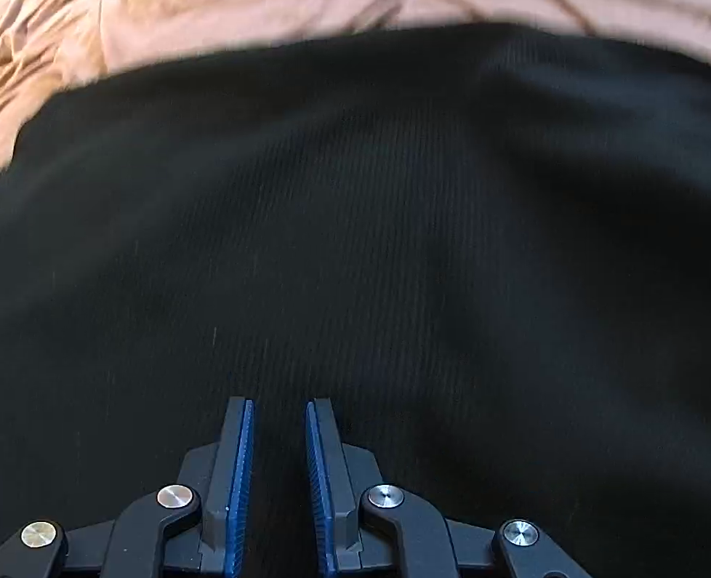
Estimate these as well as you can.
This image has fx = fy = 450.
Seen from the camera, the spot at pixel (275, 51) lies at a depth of 0.195 m.
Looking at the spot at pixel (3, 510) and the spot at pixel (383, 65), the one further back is the spot at pixel (383, 65).
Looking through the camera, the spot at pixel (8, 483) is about 0.125 m away.
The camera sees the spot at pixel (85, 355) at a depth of 0.149 m.
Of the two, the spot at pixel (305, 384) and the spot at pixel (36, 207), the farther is the spot at pixel (36, 207).
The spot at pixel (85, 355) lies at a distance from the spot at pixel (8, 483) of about 0.061 m.
